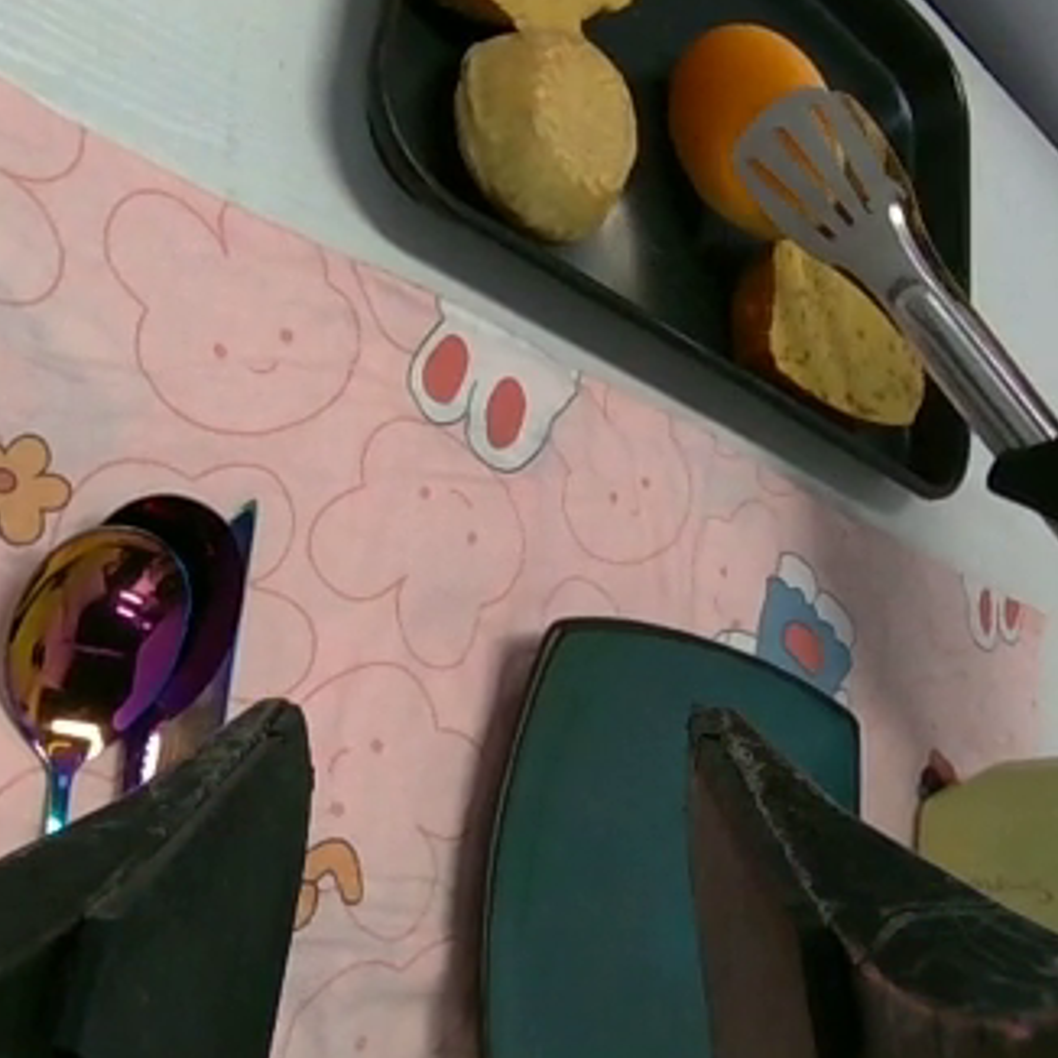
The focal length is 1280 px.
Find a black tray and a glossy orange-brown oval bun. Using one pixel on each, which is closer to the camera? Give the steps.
Black tray: pixel (397, 108), depth ~ 38.7 cm
Glossy orange-brown oval bun: pixel (735, 98), depth ~ 46.2 cm
Depths: 38.7 < 46.2
Closer to the camera: black tray
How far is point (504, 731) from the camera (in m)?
0.382
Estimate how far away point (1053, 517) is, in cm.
44.6
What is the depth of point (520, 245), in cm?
38.8
